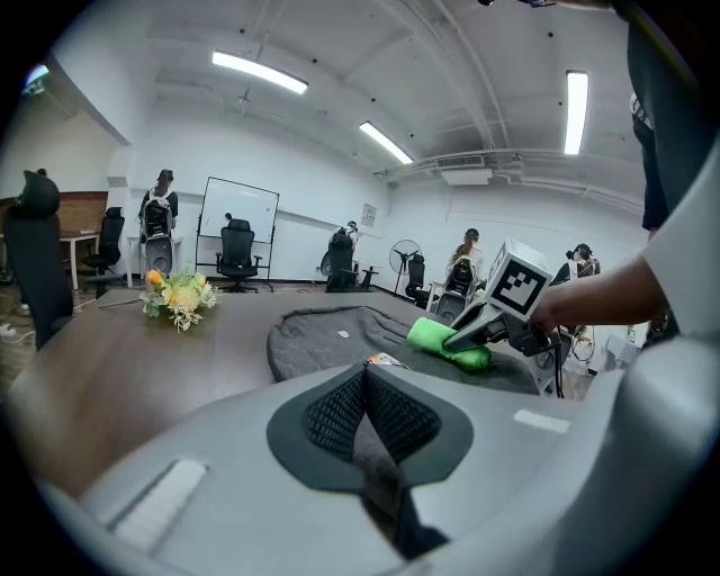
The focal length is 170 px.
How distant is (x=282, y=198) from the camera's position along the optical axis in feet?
9.205

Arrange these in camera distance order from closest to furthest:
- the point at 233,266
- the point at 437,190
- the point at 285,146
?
the point at 233,266, the point at 285,146, the point at 437,190

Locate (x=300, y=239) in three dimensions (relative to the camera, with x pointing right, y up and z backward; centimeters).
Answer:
(-124.2, 90.2, -330.6)

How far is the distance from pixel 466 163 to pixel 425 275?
2.379 meters

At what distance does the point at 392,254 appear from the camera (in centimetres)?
355.3

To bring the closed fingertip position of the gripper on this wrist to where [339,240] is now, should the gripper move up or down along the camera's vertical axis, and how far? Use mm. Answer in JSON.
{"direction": "up", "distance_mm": 607}

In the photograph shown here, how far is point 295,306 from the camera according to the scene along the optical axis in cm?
51.4

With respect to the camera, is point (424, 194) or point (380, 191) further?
point (380, 191)

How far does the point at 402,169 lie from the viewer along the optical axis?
3.397 meters

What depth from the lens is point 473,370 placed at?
0.789 ft

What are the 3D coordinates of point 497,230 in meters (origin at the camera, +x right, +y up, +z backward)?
(2.581, 1.008, -2.645)

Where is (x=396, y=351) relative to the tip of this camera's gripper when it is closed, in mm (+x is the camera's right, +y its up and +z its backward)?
(57, -75, -191)

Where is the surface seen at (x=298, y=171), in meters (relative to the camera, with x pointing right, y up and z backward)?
(-1.209, 2.144, -2.811)

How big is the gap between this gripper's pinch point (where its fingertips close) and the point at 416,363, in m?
0.195

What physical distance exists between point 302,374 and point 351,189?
164.20 inches

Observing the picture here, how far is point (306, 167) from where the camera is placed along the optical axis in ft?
9.436

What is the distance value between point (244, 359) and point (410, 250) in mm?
3645

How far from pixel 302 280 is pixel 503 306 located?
3.685 meters

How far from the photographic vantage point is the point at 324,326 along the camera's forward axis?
35.4 centimetres

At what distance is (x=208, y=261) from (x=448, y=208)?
4722 millimetres

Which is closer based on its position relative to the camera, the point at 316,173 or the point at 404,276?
the point at 316,173

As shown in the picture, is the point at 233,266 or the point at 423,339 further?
the point at 233,266

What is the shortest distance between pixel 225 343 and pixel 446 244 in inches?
153.36

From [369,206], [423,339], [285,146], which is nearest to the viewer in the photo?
[423,339]

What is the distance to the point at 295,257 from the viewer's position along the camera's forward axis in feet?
10.914

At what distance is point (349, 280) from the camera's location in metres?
2.031

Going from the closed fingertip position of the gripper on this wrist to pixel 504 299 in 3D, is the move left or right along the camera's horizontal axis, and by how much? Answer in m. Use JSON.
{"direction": "right", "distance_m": 0.166}
